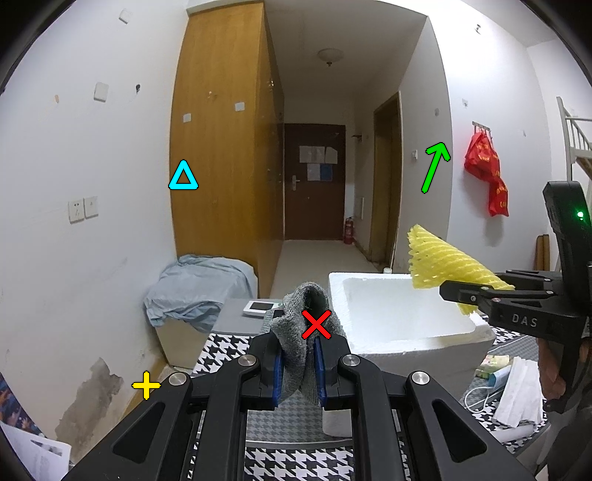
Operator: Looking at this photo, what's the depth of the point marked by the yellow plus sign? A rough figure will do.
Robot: The point marked by the yellow plus sign sits about 0.9 meters away.
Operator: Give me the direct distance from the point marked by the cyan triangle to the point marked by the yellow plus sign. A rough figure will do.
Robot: Estimated: 1.3 meters.
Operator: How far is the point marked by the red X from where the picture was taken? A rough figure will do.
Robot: It's 0.1 meters away.
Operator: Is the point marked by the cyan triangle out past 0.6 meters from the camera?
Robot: Yes.
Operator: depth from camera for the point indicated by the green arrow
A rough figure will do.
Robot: 1.2 meters, roughly.
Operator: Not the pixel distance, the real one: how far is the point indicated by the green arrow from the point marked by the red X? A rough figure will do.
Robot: It comes to 1.7 meters.
